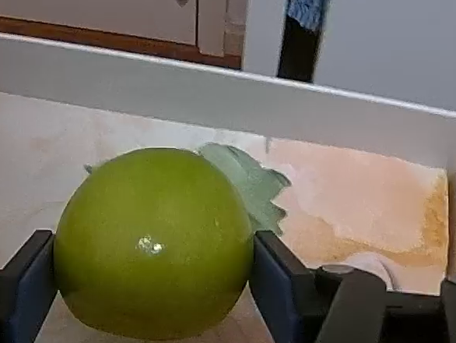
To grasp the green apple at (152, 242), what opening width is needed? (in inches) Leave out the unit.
1.7
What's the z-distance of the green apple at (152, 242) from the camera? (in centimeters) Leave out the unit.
11.1
